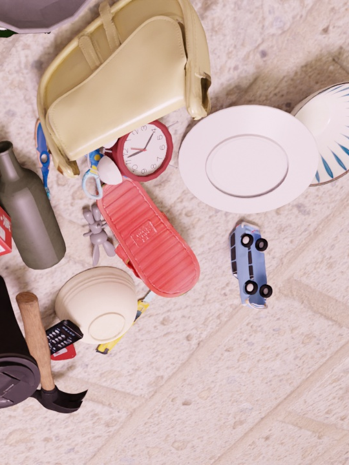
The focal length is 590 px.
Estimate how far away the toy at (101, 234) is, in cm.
95.8
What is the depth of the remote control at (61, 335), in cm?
103.2
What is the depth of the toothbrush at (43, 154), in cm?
85.6
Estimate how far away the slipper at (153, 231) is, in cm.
96.3
